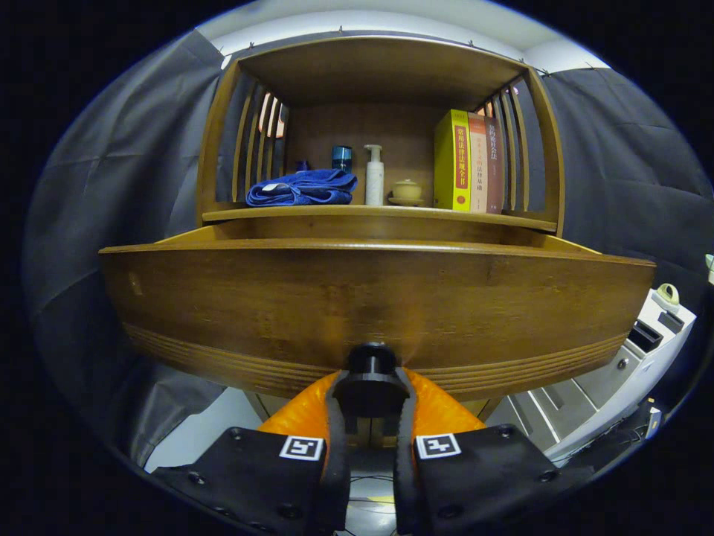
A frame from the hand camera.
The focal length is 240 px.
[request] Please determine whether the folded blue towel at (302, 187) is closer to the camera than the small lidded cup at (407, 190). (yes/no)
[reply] yes
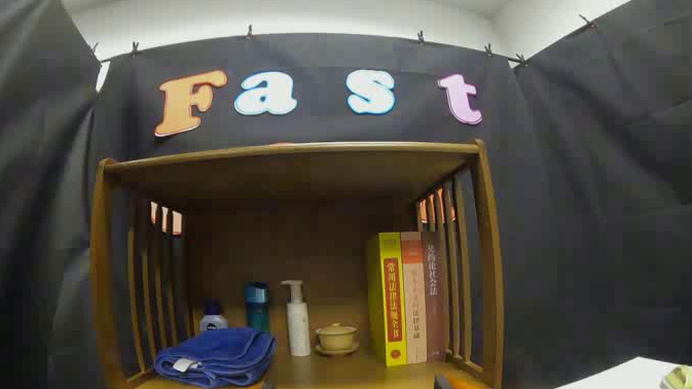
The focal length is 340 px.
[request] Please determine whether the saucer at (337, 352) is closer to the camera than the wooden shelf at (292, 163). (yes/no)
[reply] no
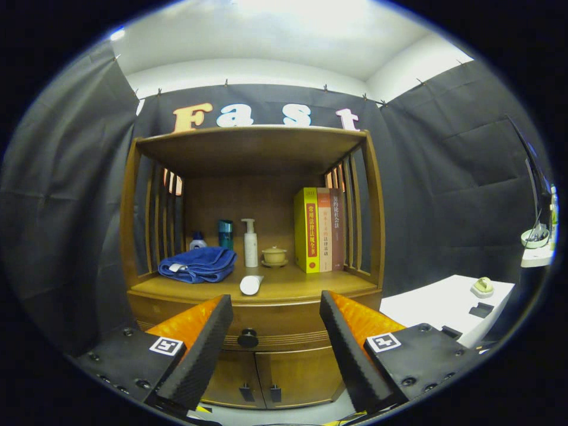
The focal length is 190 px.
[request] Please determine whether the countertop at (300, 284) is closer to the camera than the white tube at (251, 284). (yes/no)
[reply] no
